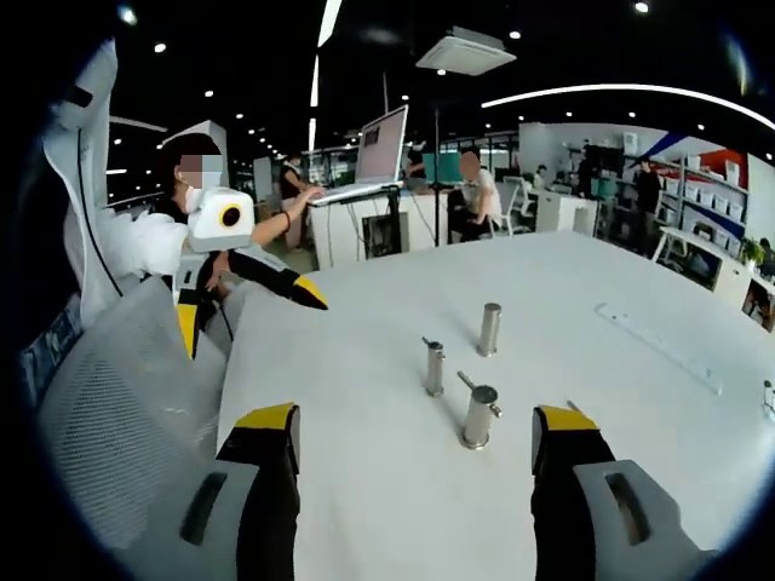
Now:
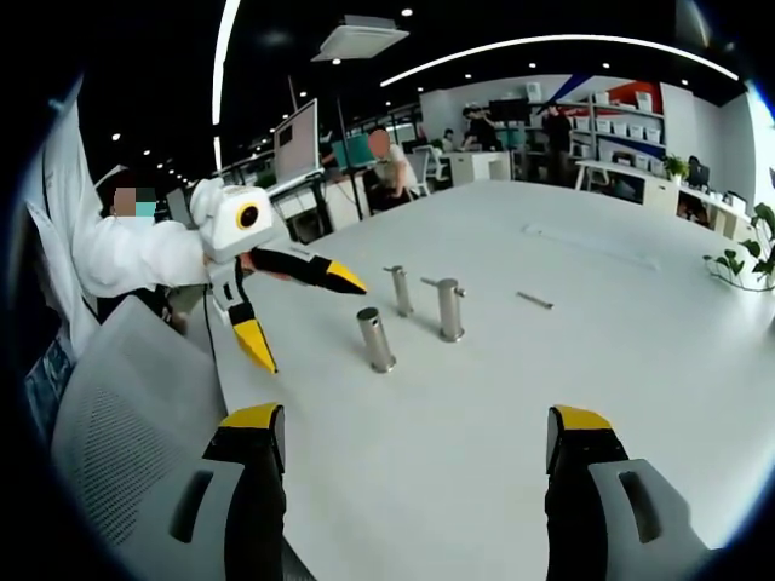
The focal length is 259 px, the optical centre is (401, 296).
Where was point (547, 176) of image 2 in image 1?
[629, 235]
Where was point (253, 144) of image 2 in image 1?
[349, 135]
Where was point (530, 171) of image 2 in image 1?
[614, 226]
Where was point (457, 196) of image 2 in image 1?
[533, 244]
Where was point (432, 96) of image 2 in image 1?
[531, 127]
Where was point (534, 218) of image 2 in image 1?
[611, 294]
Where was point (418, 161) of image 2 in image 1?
[506, 191]
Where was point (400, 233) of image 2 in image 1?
[465, 275]
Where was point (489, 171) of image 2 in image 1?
[574, 218]
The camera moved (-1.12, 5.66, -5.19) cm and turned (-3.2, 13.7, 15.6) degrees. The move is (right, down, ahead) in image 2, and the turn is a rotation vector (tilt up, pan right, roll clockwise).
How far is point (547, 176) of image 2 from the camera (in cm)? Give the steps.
Match in image 1: (629, 235)
Lens distortion: too large to triangulate
Depth: about 354.2 cm
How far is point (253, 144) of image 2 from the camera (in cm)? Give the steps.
Match in image 1: (349, 135)
Lens distortion: too large to triangulate
Depth: about 373.5 cm
